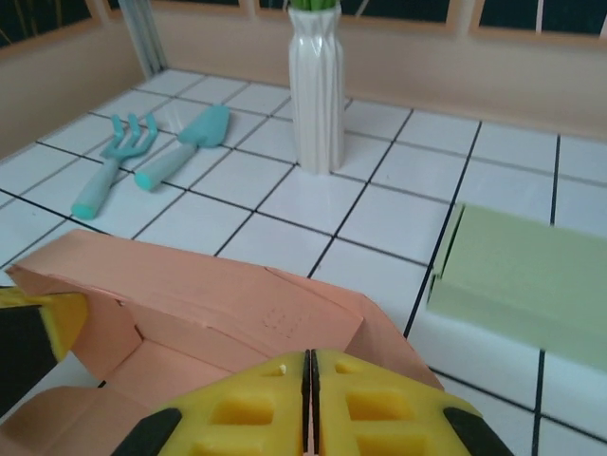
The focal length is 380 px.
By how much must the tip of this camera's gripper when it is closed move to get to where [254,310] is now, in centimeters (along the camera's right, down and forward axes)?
(-2.0, -0.5, 4.6)

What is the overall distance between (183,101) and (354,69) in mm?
296

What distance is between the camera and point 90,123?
61.0cm

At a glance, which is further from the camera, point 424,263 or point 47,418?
point 424,263

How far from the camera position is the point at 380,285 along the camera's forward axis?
345 millimetres

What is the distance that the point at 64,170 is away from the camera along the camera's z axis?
0.513 metres

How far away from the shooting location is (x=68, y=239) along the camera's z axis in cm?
21.4

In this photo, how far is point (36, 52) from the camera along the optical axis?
60.5 cm

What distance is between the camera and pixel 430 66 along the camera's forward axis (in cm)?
55.9

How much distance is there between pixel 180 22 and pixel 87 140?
31.8 cm

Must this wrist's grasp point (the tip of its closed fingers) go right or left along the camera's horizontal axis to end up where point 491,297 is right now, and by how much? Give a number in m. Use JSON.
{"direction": "right", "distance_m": 0.140}

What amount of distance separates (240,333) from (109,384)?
196 mm

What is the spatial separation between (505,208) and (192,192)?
36.3 centimetres

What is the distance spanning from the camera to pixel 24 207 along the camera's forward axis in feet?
1.506

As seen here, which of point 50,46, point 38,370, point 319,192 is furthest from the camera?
point 50,46

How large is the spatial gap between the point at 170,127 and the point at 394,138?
34.0 centimetres

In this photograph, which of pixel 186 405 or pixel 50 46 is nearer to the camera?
pixel 186 405

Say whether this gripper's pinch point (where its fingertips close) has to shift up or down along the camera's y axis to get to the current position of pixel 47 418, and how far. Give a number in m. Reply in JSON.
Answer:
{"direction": "down", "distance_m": 0.091}

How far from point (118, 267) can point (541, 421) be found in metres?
0.287

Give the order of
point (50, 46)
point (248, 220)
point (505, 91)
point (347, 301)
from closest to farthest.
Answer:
point (347, 301)
point (248, 220)
point (505, 91)
point (50, 46)

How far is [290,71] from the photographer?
1.299 feet

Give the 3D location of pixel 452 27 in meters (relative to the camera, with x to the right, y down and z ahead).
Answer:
(0.207, -0.283, 0.514)

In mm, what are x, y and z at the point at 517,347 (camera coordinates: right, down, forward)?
(169, 91, 293)

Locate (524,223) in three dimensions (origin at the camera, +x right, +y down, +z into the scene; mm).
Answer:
(198, -7, 332)

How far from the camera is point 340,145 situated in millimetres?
453

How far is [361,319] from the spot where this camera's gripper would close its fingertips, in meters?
0.047
